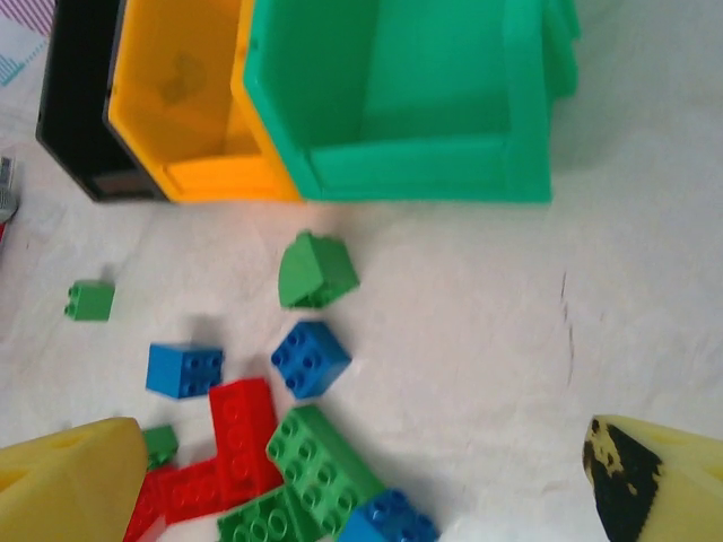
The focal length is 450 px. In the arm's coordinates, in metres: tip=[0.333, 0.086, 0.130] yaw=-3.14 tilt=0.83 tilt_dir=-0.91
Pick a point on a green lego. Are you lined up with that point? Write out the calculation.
Green lego: at (318, 462)
Spot straight below the gripper: (517, 390)
Error right in the image ≈ -0.097 m
Error up in the image ≈ -0.039 m
Image right, in the arm's axes = (cos(yaw), sin(yaw)) = (cos(-3.14), sin(-3.14)) = (-1.000, -0.002)
Image up, in the arm's axes = (-sin(yaw), cos(yaw)) = (0.002, -1.000)
Move = error right × image right + error up × image up = -0.097 × (-1.000, -0.002) + (-0.039) × (0.002, -1.000) = (0.097, 0.039) m
New position = tip + move = (0.333, 0.086) + (0.097, 0.039) = (0.430, 0.125) m
Distance to move = √(0.097² + 0.039²) = 0.105 m
Lined up (within 0.02 m)? 0.105 ≥ 0.02, so no
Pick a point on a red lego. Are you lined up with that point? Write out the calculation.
Red lego: at (242, 405)
Spot straight below the gripper: (517, 390)
Error right in the image ≈ -0.154 m
Error up in the image ≈ -0.015 m
Image right, in the arm's axes = (cos(yaw), sin(yaw)) = (cos(-3.14), sin(-3.14)) = (-1.000, -0.002)
Image up, in the arm's axes = (-sin(yaw), cos(yaw)) = (0.002, -1.000)
Move = error right × image right + error up × image up = -0.154 × (-1.000, -0.002) + (-0.015) × (0.002, -1.000) = (0.154, 0.015) m
New position = tip + move = (0.333, 0.086) + (0.154, 0.015) = (0.487, 0.101) m
Distance to move = √(0.154² + 0.015²) = 0.155 m
Lined up (within 0.02 m)? 0.155 ≥ 0.02, so no
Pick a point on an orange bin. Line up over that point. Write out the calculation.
Orange bin: at (174, 112)
Spot straight below the gripper: (517, 390)
Error right in the image ≈ -0.196 m
Error up in the image ≈ 0.171 m
Image right, in the arm's axes = (cos(yaw), sin(yaw)) = (cos(-3.14), sin(-3.14)) = (-1.000, -0.002)
Image up, in the arm's axes = (-sin(yaw), cos(yaw)) = (0.002, -1.000)
Move = error right × image right + error up × image up = -0.196 × (-1.000, -0.002) + 0.171 × (0.002, -1.000) = (0.196, -0.171) m
New position = tip + move = (0.333, 0.086) + (0.196, -0.171) = (0.529, -0.085) m
Distance to move = √(0.196² + (-0.171)²) = 0.260 m
Already lined up (within 0.02 m)? 0.260 ≥ 0.02, so no
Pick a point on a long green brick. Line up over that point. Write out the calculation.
Long green brick: at (275, 516)
Spot straight below the gripper: (517, 390)
Error right in the image ≈ -0.128 m
Error up in the image ≈ -0.072 m
Image right, in the arm's axes = (cos(yaw), sin(yaw)) = (cos(-3.14), sin(-3.14)) = (-1.000, -0.002)
Image up, in the arm's axes = (-sin(yaw), cos(yaw)) = (0.002, -1.000)
Move = error right × image right + error up × image up = -0.128 × (-1.000, -0.002) + (-0.072) × (0.002, -1.000) = (0.128, 0.072) m
New position = tip + move = (0.333, 0.086) + (0.128, 0.072) = (0.461, 0.158) m
Distance to move = √(0.128² + 0.072²) = 0.147 m
Already lined up (within 0.02 m)? 0.147 ≥ 0.02, so no
